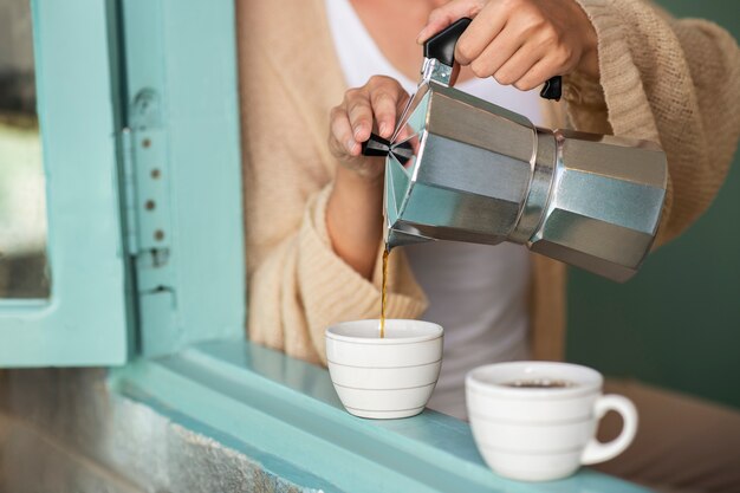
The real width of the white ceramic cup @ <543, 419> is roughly 0.07 m.
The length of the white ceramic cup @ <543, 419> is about 0.10 m.
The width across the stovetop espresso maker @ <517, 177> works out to 0.11 m.
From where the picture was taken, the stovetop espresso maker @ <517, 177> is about 0.87 m away.
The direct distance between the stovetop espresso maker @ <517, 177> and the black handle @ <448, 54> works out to 0.10 m.
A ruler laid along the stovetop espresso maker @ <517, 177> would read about 0.19 m.
